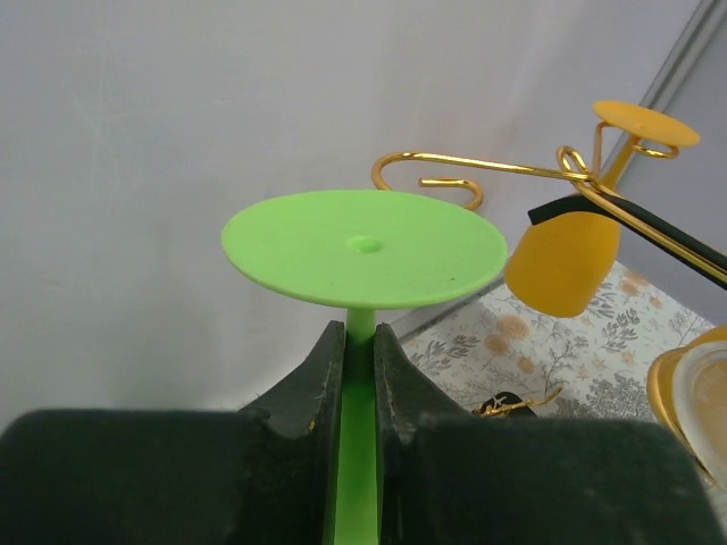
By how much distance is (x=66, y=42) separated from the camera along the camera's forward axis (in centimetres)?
16.5

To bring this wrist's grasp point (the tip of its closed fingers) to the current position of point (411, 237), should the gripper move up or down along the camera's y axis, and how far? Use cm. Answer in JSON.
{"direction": "up", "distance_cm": 3.0}

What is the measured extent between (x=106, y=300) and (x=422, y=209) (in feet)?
0.661

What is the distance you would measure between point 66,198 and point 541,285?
34.5 cm

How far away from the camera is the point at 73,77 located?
17.3 cm

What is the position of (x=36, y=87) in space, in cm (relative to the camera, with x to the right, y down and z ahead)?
(-12.6, -7.3, 16.8)

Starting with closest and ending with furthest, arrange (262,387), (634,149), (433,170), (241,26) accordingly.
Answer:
(241,26)
(634,149)
(433,170)
(262,387)

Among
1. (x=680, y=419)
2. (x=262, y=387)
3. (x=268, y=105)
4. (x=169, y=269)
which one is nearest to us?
(x=680, y=419)

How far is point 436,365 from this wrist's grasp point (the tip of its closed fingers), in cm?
35.0

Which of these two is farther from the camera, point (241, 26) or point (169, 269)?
point (169, 269)

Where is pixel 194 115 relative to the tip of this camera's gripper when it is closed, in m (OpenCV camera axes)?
(-0.080, -0.098, 0.065)

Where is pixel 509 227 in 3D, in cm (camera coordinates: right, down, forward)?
(18.9, -6.7, 58.4)

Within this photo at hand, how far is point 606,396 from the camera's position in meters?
0.485

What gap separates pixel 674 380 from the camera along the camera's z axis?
0.127 m

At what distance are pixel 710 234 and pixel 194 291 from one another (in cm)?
69.4

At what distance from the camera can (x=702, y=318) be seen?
607 millimetres

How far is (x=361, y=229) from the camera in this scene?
12.5 centimetres

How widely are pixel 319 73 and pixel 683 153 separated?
0.604 metres

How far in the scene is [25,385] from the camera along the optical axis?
250 millimetres

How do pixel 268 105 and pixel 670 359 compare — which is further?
pixel 268 105

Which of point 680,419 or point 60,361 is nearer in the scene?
point 680,419

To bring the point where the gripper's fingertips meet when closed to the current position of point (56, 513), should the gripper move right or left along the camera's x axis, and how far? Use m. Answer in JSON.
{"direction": "left", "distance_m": 0.018}

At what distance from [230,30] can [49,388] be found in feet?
0.755

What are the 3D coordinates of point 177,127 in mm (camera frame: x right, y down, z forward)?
(-91, -73, 213)

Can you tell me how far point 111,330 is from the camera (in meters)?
0.265

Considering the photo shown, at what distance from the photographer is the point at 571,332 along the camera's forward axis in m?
0.549
